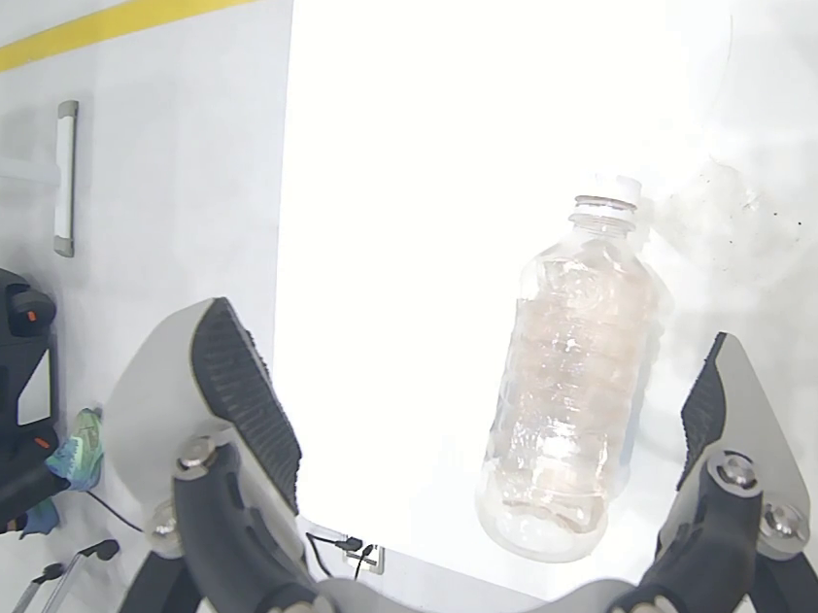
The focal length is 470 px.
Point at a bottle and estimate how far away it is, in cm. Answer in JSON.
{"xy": [553, 469], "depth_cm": 21.7}
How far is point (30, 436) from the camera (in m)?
1.354
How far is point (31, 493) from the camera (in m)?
1.181
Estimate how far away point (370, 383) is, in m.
0.312
